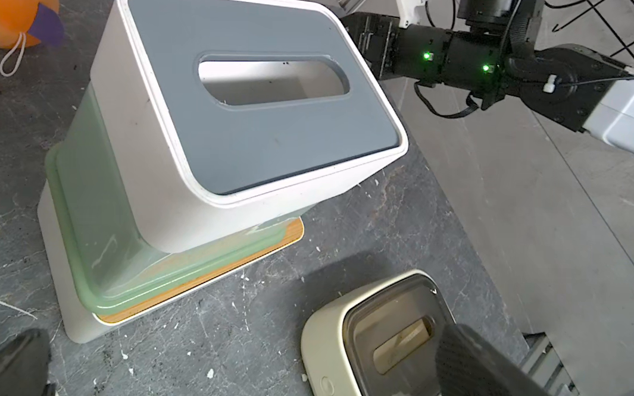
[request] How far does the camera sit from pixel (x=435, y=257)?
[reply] 713 mm
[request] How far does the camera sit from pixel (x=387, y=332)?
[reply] 473 mm
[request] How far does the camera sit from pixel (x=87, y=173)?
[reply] 230 mm
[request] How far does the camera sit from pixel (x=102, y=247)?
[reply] 231 mm
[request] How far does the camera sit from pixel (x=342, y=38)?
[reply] 290 mm
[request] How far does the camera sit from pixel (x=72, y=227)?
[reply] 258 mm
